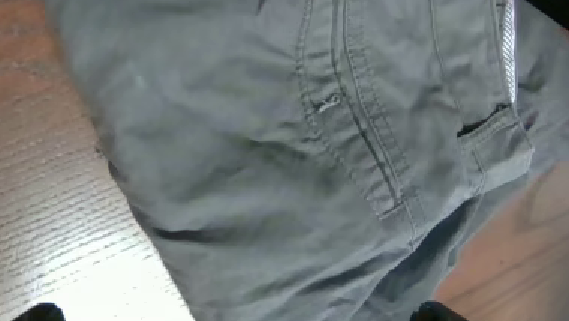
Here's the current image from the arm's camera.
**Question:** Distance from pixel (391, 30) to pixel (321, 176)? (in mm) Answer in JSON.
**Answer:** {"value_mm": 95}

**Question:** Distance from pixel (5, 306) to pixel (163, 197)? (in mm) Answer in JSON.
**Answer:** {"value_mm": 90}

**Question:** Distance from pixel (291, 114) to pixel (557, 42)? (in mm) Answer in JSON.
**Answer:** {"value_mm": 218}

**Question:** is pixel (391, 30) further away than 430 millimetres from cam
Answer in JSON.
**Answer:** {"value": false}

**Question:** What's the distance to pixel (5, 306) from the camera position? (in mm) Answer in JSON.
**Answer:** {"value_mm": 217}

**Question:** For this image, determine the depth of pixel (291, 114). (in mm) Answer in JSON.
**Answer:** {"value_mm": 271}

